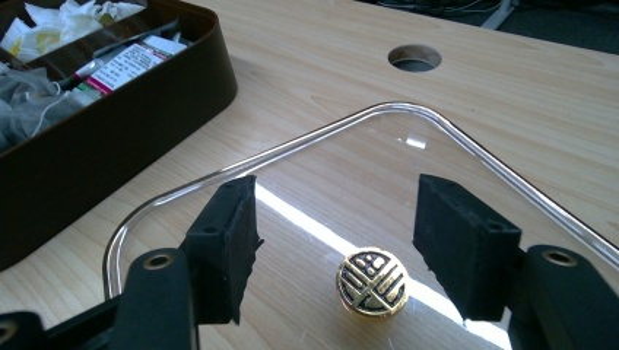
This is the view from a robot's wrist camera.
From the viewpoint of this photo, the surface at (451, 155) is 0.224 metres away.
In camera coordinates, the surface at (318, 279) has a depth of 0.175 metres.
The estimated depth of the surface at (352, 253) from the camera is 0.151 metres.
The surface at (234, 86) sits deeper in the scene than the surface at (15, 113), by 0.079 metres.
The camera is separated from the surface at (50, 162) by 0.185 metres.
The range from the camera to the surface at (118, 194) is 0.227 metres.
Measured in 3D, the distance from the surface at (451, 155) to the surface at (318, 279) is 0.129 metres.
